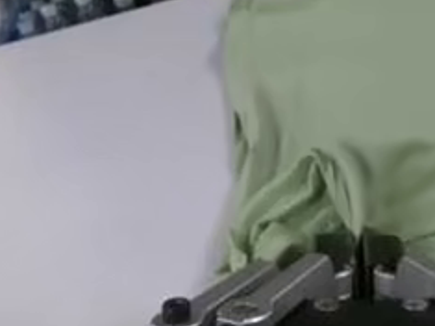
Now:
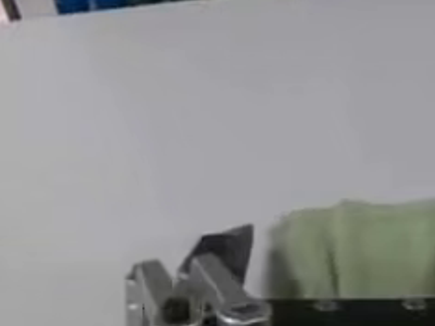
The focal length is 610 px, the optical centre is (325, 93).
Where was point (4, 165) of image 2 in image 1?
out of view
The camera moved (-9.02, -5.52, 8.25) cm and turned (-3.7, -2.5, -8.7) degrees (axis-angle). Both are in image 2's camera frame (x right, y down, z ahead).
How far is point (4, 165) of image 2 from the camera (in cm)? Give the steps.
Match in image 1: out of view, so can't triangulate
Estimated depth ≈ 30.5 cm
